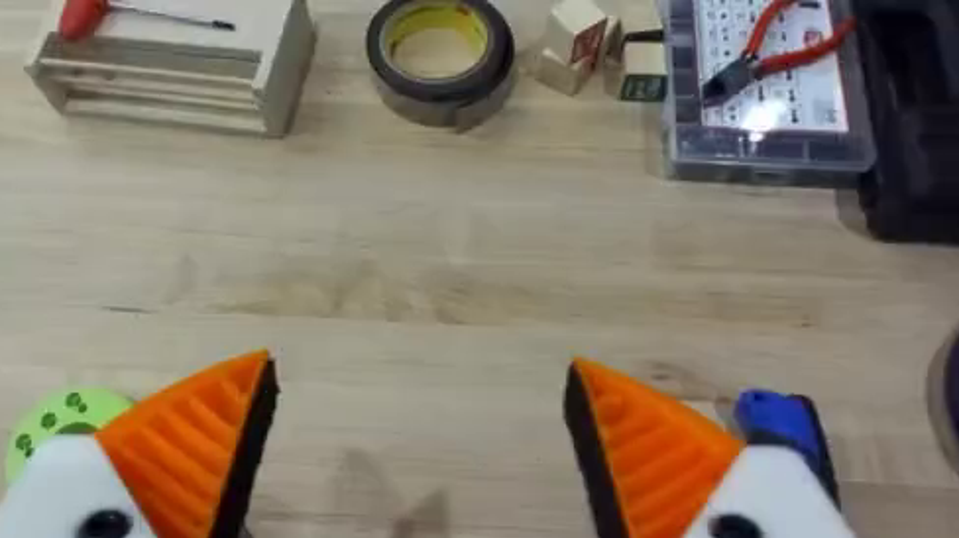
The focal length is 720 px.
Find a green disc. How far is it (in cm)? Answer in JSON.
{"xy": [75, 411], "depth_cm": 45.2}
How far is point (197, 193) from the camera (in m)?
0.533
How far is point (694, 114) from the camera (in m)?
0.494
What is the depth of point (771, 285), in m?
0.480
